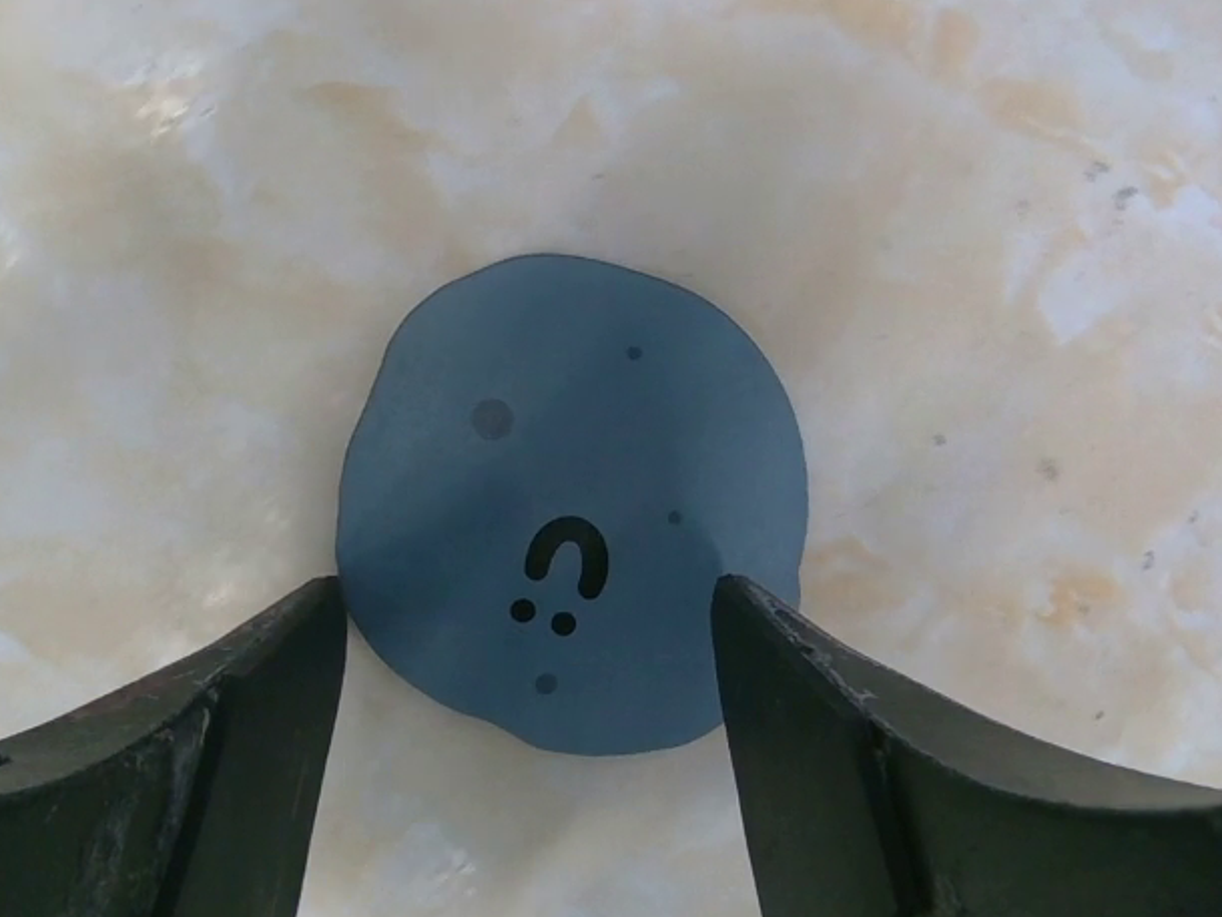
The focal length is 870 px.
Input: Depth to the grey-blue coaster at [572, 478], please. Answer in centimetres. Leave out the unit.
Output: 15.0
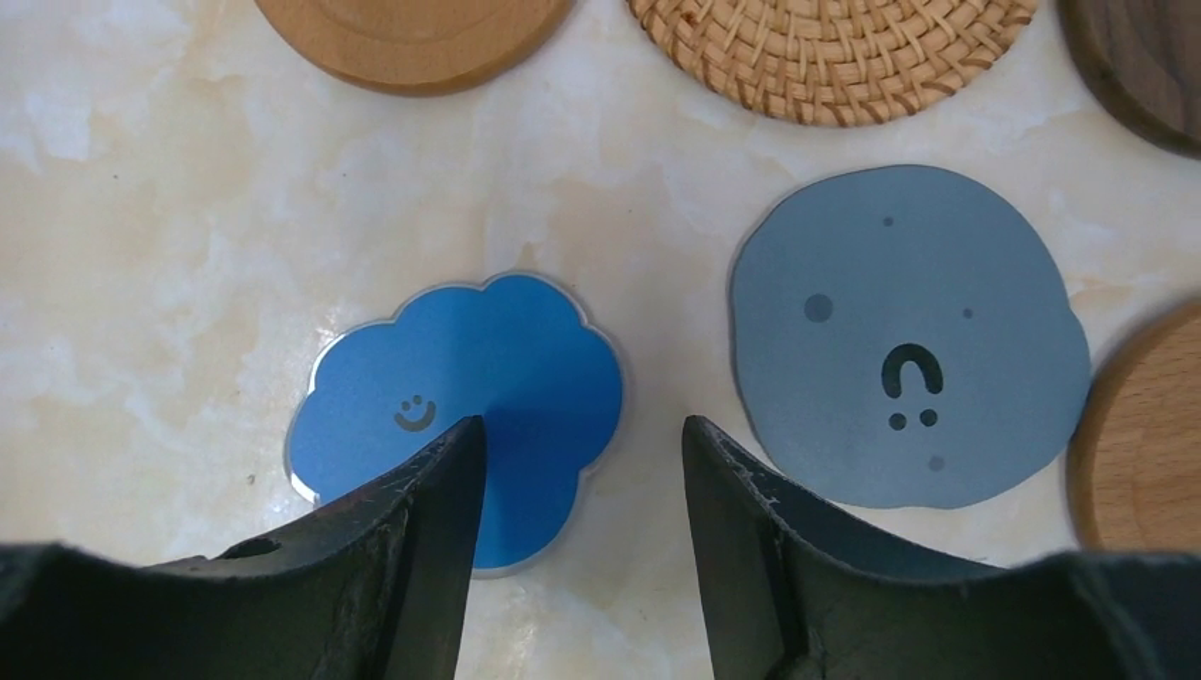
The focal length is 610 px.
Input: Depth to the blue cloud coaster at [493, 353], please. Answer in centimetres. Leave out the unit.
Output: 15.3
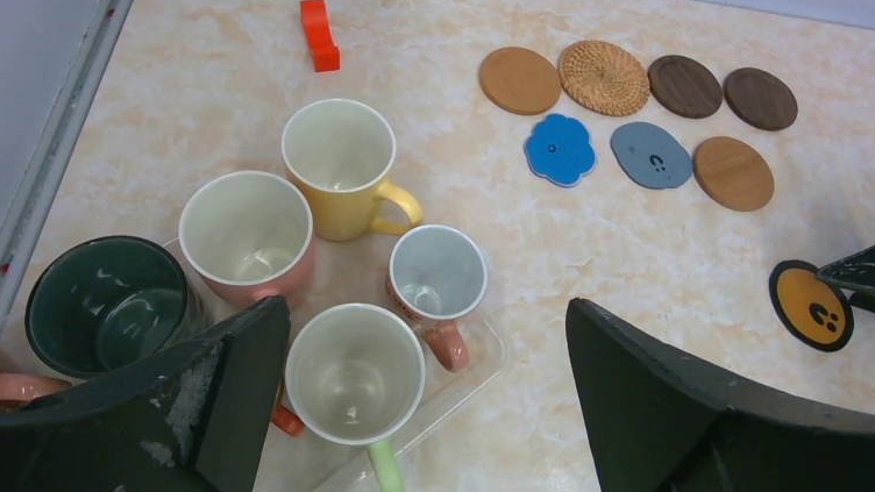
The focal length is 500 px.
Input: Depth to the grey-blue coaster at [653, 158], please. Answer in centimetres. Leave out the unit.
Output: 52.4
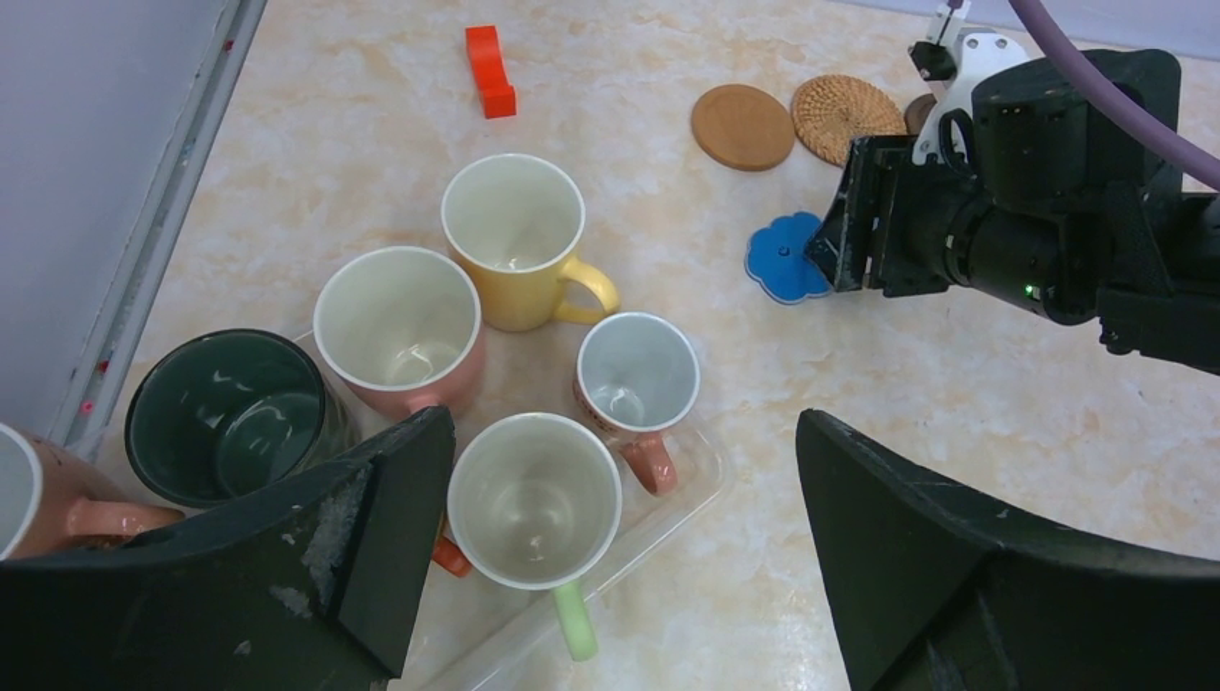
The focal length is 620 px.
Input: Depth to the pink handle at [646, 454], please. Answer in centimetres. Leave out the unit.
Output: 34.2
